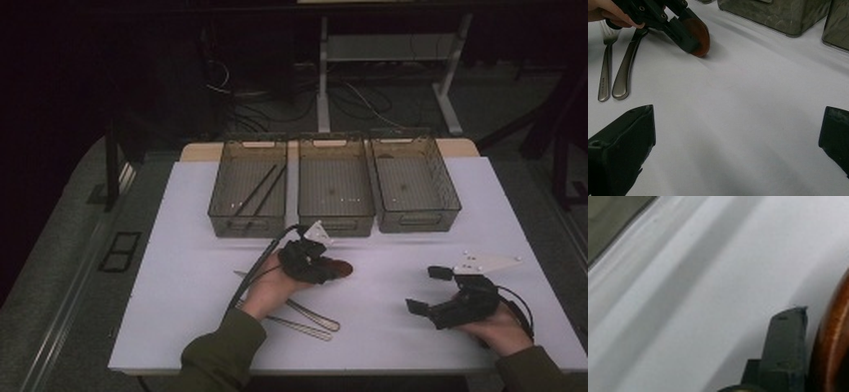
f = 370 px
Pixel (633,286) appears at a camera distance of 0.129 meters.
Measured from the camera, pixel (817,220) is 0.134 meters away.
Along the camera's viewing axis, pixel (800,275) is 0.125 meters out.
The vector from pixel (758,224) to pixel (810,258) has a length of 0.023 meters.
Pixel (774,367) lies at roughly 0.071 meters from the camera.
